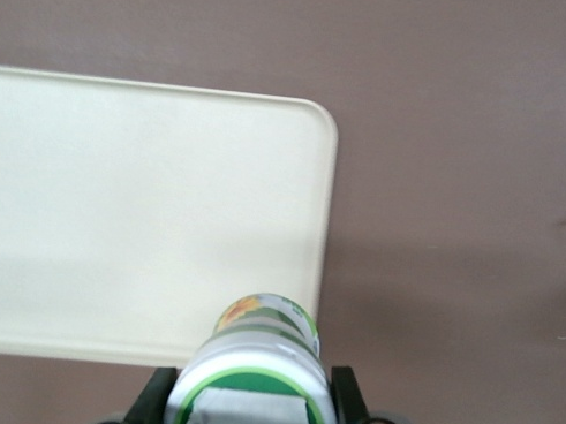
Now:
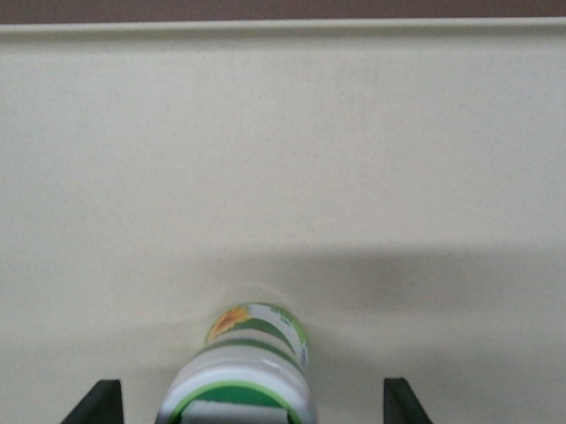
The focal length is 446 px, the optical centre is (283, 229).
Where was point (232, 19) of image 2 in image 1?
[101, 72]
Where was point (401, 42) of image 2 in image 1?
[189, 95]
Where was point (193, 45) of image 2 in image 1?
[79, 84]
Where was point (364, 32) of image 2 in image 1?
[170, 88]
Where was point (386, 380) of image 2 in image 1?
on the gripper
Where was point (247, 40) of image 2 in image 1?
[108, 85]
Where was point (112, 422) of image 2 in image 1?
on the gripper
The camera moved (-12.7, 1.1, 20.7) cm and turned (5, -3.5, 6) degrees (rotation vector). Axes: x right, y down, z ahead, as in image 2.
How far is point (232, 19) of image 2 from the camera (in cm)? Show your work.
Same point in image 1: (101, 72)
Lens distortion: small
With the camera's turn undone = (101, 72) rotated by (-5, 3.5, -6) degrees = (123, 135)
Parallax in y = 135 - 19 = 116 px
Pixels from centre = 135 - 229 = -94 px
Depth = (focal length * move down - pixels from centre * move ahead) / parallax = (446 * 1.1 - (-94) * 20.7) / 116 = (490.6 - (-1945.8)) / 116 = 2436.4 / 116 = 21.0 cm
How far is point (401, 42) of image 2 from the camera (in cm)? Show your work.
Same point in image 1: (189, 95)
Lens distortion: small
With the camera's turn undone = (189, 95) rotated by (-5, 3.5, -6) degrees = (208, 146)
Parallax in x = 208 - 401 = -193 px
Pixels from centre = 208 - 283 = -75 px
Depth = (focal length * move right - pixels from centre * move ahead) / parallax = (446 * (-12.7) - (-75) * 20.7) / (-193) = (-5664.2 - (-1552.5)) / (-193) = -4111.7 / (-193) = 21.3 cm
